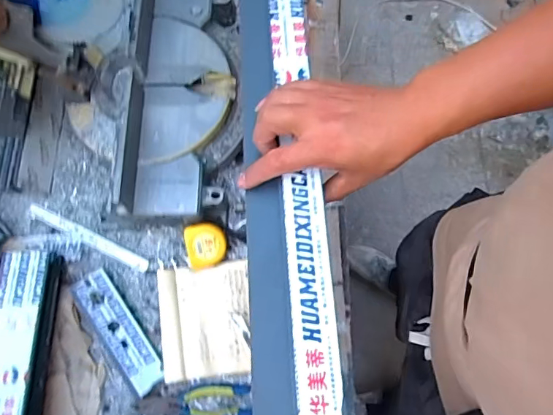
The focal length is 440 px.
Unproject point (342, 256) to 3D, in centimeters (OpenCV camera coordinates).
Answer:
(11.2, 8.4, 75.5)

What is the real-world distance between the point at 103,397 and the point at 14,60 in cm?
54.1

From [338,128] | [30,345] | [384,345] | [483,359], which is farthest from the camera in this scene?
[384,345]

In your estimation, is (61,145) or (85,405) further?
(61,145)

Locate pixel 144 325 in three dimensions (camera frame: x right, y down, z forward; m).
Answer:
(-0.219, 0.195, 0.734)

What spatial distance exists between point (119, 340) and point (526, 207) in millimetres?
618

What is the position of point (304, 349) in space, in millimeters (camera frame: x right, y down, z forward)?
(24, 120, 374)

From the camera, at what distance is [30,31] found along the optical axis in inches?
24.91

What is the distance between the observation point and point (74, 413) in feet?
2.306

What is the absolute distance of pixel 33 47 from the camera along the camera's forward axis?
665 mm

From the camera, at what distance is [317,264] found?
401mm

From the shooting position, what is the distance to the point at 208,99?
770 millimetres

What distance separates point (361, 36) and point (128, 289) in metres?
1.373

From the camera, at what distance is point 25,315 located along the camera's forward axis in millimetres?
667

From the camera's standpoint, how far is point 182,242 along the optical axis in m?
0.763

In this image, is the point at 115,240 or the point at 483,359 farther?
the point at 115,240

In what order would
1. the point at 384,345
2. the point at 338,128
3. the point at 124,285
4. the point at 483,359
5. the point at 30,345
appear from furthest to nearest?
the point at 384,345
the point at 124,285
the point at 30,345
the point at 338,128
the point at 483,359

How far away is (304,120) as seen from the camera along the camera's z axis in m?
0.409

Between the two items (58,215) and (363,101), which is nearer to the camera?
(363,101)

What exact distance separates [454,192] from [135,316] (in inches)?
46.27

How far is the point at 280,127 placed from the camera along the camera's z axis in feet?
1.346

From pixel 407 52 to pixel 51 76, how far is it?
4.500 feet

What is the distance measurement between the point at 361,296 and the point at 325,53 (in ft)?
2.671
